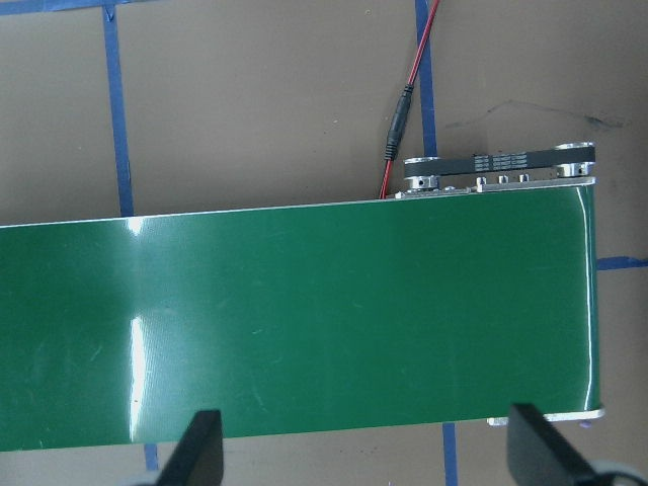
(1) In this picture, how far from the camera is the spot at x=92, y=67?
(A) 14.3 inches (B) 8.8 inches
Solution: A
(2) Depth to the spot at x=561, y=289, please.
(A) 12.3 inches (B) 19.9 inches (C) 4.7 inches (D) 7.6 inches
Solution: A
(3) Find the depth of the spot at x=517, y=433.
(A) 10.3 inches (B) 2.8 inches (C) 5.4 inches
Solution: C
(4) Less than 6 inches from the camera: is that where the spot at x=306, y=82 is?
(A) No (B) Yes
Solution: A
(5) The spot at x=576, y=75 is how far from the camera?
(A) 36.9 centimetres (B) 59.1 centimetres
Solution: A
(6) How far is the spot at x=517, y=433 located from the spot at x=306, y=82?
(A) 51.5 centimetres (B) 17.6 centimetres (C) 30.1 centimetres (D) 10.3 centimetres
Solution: C
